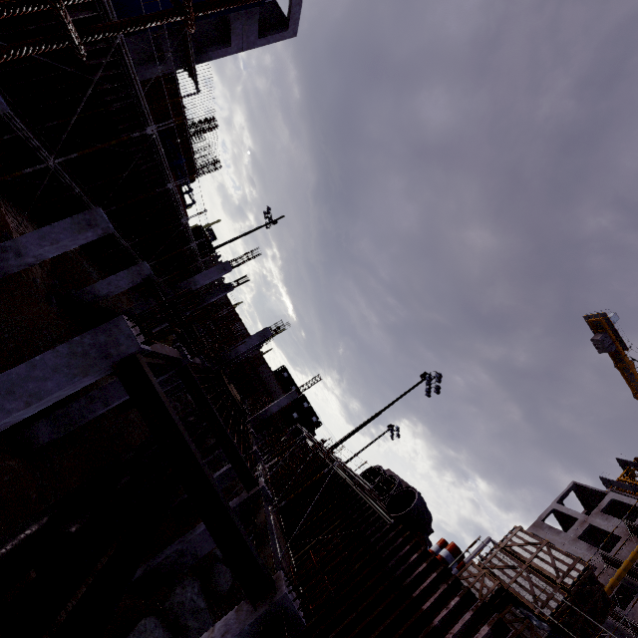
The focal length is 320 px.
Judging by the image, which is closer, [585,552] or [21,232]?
[21,232]

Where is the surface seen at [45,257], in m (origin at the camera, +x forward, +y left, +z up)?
(9.79, 8.40, 1.88)

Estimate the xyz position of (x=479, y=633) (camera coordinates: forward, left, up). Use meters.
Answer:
(7.09, -3.58, -6.99)

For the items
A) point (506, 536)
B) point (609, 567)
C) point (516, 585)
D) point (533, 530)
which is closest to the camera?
point (516, 585)

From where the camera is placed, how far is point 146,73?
1775cm

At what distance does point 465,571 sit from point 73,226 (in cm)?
1572

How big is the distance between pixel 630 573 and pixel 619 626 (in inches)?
167

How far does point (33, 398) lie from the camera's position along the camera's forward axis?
4578 millimetres

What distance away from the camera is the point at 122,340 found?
4969 millimetres

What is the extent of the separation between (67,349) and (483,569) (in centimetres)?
1176

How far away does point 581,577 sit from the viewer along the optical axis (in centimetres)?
784

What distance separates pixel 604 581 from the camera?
90.3ft

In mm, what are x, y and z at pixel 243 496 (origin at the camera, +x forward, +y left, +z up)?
(9719, 2293, -5421)

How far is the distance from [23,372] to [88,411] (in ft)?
17.1

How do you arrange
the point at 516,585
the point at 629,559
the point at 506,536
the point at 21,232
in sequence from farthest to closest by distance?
the point at 629,559, the point at 21,232, the point at 506,536, the point at 516,585

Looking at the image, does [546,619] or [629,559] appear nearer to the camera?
[546,619]

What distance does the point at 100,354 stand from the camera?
4.87 m

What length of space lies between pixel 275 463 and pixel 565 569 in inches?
937

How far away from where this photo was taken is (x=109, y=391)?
916cm

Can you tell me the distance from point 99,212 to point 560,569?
645 inches

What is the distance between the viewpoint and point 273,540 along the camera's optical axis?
713cm

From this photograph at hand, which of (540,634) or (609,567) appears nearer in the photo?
(540,634)

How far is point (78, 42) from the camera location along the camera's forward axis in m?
1.05
